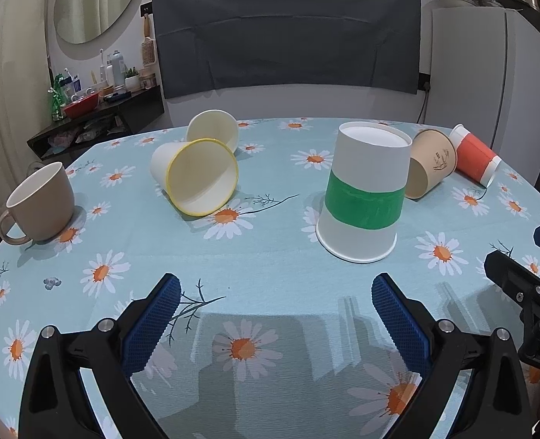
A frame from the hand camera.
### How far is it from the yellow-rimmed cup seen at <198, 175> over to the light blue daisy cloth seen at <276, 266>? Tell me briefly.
About 4.7 inches apart.

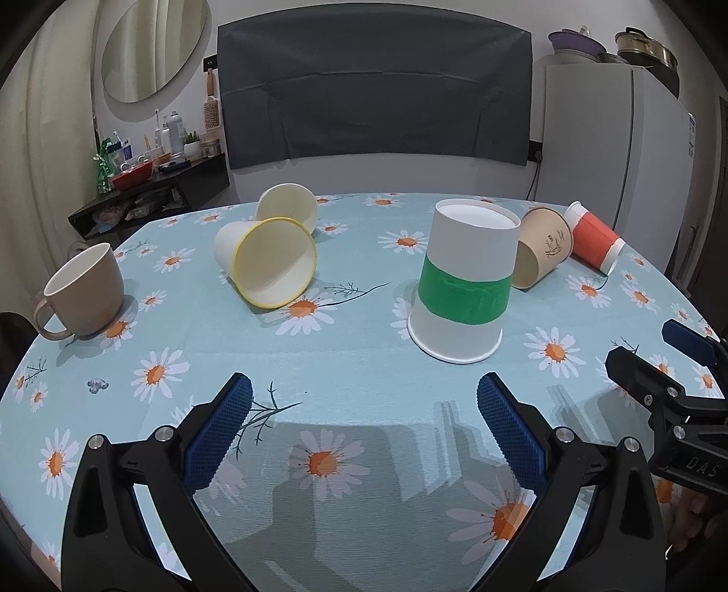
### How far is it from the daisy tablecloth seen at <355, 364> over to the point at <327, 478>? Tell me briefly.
About 3.0 inches apart.

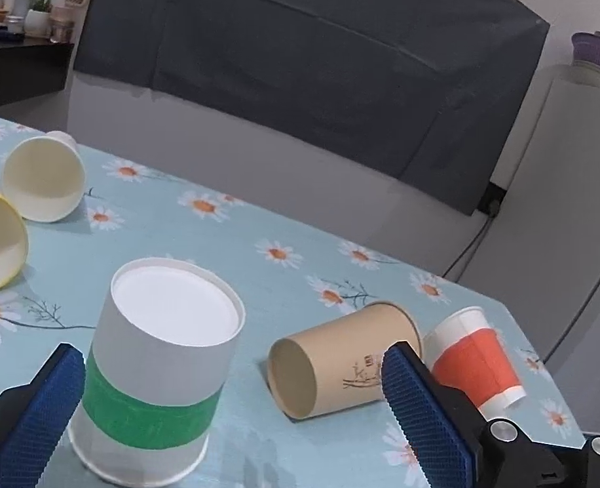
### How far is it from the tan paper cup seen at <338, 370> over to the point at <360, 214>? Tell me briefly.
About 34.1 inches apart.

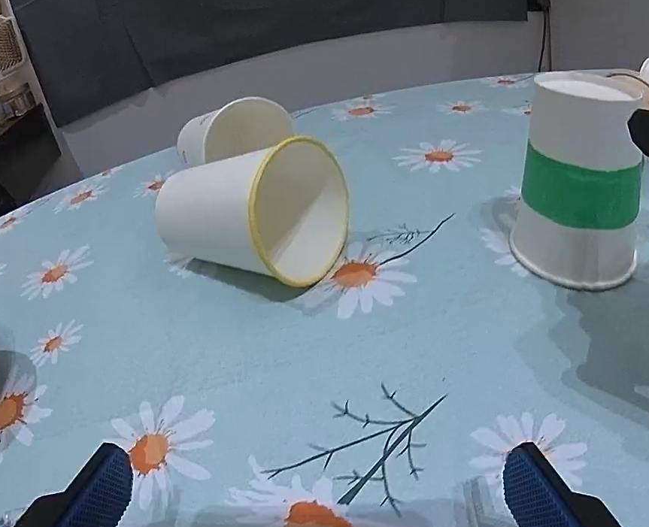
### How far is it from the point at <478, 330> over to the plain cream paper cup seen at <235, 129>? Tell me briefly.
About 8.2 inches apart.

